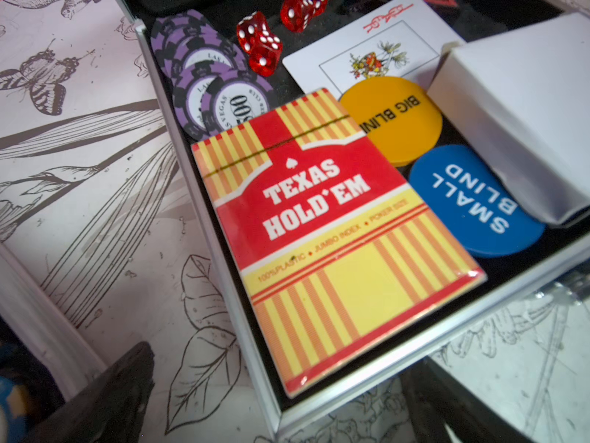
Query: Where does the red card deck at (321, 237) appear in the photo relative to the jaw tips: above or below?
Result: above
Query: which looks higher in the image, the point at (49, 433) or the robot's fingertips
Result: the robot's fingertips
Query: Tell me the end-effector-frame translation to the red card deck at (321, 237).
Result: 1.4 centimetres right, 4.6 centimetres up, 0.6 centimetres forward
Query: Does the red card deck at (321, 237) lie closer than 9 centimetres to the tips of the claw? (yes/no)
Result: yes
